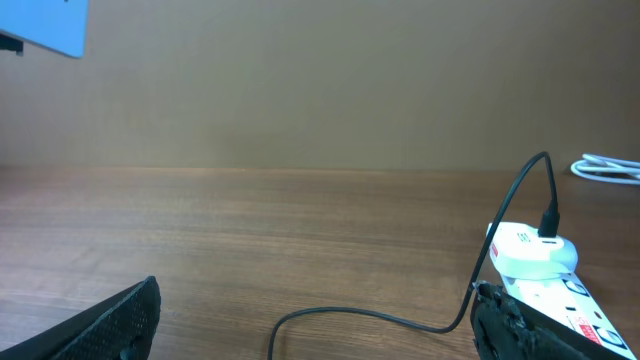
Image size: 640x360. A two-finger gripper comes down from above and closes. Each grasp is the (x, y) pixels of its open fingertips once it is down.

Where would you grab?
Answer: [[492, 213], [518, 221]]

